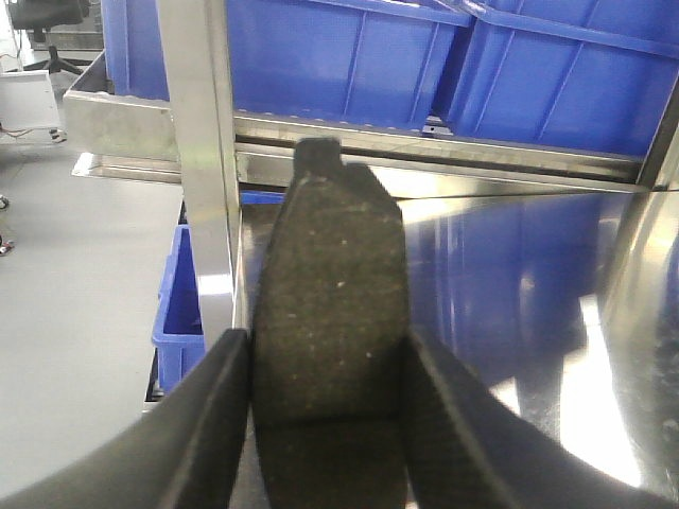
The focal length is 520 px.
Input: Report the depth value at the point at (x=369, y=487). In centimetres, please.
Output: 11.6 cm from the camera.
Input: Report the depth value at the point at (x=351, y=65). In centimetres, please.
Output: 71.6 cm, roughly.
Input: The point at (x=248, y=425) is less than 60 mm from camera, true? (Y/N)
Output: N
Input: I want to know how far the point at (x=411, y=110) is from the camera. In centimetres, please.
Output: I'd say 76.6 cm.
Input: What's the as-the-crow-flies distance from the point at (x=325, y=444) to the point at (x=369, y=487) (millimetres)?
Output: It's about 14 mm.
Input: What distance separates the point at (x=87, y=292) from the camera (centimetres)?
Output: The camera is 168.6 cm from the point at (x=87, y=292).
